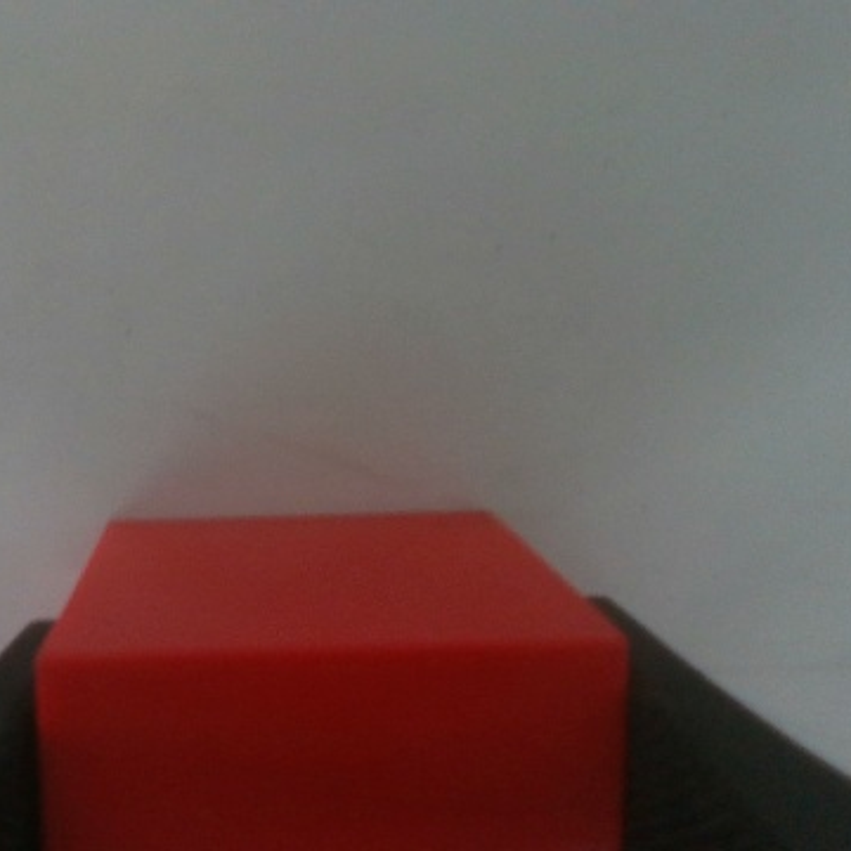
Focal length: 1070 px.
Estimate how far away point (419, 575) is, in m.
0.12
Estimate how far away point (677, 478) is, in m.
0.14
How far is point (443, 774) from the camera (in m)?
0.10
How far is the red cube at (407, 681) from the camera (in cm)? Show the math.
Physical span: about 5.3 cm
Endpoints: (39, 681), (625, 681)
Span in pixels = 625 - 39 = 586 px
Distance = focal length * physical span / span in pixels = 1070 * 5.3 / 586 = 9.7 cm
